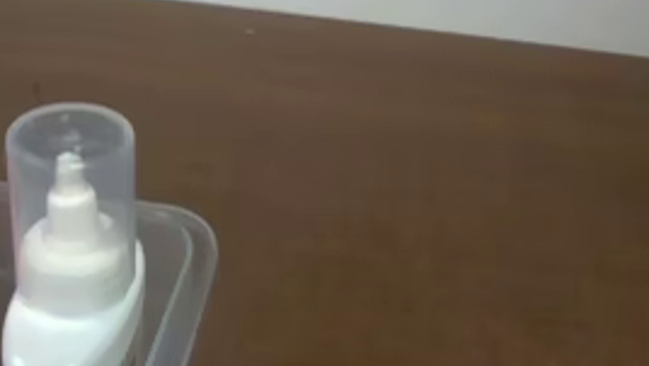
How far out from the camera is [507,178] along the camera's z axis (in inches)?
17.93

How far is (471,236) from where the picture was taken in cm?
40.7

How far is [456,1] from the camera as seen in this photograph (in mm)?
607

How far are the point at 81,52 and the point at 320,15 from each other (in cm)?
19.2

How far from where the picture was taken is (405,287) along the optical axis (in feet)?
1.221

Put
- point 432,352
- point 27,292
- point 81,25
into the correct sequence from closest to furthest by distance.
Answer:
1. point 27,292
2. point 432,352
3. point 81,25

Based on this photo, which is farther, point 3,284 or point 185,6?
point 185,6

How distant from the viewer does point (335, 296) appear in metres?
0.364

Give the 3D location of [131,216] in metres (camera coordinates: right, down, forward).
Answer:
(-0.050, 0.009, 0.206)

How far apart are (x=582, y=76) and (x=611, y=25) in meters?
0.061

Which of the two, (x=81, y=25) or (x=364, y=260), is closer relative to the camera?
(x=364, y=260)

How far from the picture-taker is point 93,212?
0.630 ft

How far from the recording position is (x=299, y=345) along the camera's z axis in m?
0.337

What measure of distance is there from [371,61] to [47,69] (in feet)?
0.742

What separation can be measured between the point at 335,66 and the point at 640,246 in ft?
0.789

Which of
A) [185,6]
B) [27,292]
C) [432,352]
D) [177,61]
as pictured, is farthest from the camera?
[185,6]

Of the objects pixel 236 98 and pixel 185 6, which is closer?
pixel 236 98

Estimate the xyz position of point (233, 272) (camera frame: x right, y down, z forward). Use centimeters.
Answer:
(-4.2, 4.1, 37.1)

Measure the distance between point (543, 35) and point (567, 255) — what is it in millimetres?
266

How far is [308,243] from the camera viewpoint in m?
0.394

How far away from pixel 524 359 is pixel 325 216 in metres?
0.124

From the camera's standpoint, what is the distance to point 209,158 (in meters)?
0.449

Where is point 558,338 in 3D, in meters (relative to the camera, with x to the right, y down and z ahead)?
(0.103, 0.068, 0.353)
